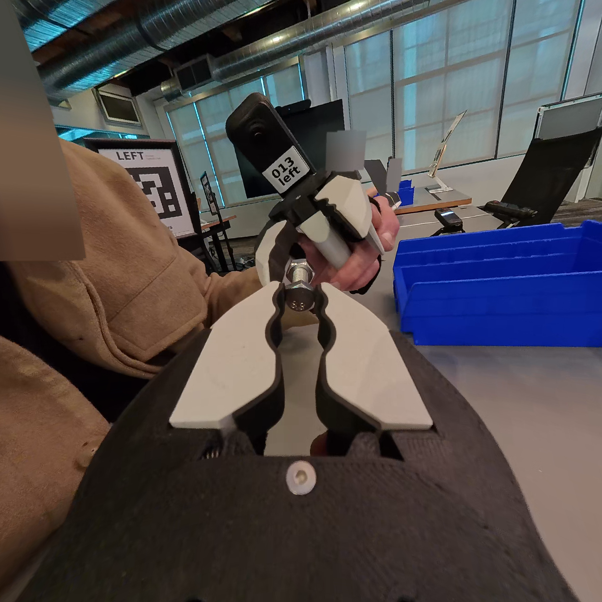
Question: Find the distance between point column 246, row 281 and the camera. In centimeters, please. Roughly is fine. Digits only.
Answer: 37

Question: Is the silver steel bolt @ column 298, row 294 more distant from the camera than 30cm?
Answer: No

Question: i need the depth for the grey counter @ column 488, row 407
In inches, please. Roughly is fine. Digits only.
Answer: 10

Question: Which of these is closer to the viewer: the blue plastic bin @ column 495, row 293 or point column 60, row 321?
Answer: point column 60, row 321

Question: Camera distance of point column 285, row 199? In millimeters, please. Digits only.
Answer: 255

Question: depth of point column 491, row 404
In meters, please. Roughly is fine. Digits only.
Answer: 0.26

